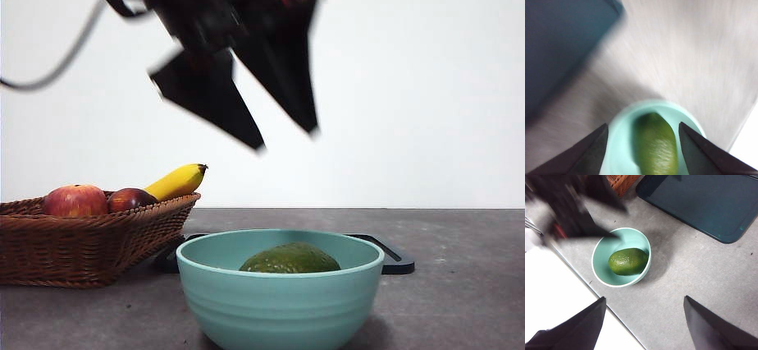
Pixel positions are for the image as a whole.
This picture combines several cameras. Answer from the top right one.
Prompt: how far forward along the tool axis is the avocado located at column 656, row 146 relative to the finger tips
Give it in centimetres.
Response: 5

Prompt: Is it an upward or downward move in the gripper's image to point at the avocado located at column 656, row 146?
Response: down

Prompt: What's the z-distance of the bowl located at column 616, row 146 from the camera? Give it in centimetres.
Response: 21

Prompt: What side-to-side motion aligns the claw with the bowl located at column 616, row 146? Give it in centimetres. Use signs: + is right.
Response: -4

